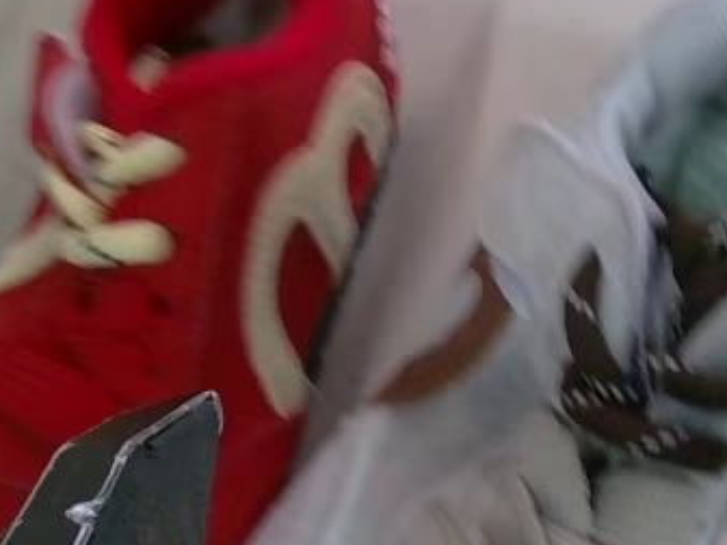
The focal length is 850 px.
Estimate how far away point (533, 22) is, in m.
0.206
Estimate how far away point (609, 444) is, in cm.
12.5
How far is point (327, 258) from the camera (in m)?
0.159
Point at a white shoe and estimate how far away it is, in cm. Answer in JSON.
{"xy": [542, 517], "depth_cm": 12.7}
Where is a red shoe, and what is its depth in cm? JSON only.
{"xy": [152, 364], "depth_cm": 13.6}
